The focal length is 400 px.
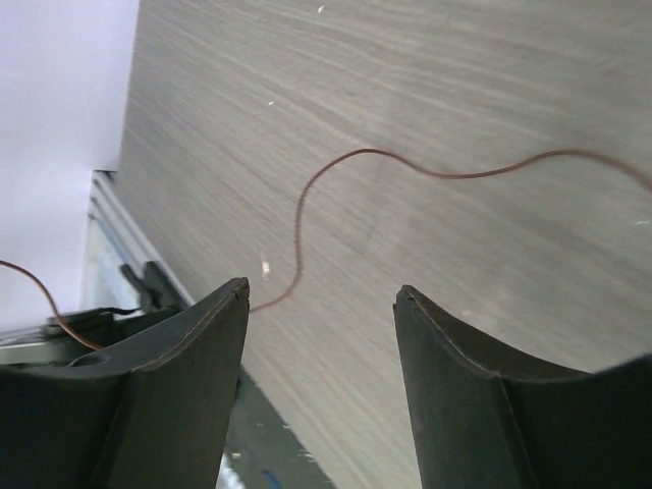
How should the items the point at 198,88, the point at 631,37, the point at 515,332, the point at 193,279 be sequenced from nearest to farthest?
the point at 631,37, the point at 515,332, the point at 198,88, the point at 193,279

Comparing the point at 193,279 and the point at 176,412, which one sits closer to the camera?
the point at 176,412

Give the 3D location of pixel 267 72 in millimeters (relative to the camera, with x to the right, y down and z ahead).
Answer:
(-45, -128, 297)

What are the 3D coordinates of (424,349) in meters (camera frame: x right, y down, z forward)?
(0.025, 0.028, 0.105)

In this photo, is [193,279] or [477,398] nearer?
[477,398]

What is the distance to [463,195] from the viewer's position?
0.661 ft

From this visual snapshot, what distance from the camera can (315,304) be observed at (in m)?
0.283

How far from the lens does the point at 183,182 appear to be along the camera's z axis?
39.8cm

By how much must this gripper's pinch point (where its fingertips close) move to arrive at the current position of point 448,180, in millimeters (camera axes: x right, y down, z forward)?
(65, -51, 57)

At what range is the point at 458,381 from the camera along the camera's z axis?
79 mm

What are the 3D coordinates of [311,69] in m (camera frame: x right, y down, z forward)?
(-0.011, -0.116, 0.266)

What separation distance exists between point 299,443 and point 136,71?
16.96 inches

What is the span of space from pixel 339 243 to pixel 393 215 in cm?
4.6

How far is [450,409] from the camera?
0.084 metres

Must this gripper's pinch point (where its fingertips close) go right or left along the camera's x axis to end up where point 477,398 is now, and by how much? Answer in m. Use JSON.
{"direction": "right", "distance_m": 0.029}

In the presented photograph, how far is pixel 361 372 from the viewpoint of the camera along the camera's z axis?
0.848 feet

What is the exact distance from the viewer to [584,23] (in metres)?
0.160

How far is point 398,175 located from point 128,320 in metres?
0.290

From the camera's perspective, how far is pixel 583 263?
167 mm

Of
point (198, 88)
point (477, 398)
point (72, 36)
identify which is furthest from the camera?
point (72, 36)

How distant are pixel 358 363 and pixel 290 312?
0.226 feet

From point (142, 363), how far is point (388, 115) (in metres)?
0.194

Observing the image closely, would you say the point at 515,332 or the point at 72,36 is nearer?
the point at 515,332

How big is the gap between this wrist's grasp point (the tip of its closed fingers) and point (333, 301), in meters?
0.122

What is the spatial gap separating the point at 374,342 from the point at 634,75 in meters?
0.182

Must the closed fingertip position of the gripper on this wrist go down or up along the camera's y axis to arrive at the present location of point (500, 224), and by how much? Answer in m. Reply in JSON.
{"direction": "up", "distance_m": 0.027}

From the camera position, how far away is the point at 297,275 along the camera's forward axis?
292 mm
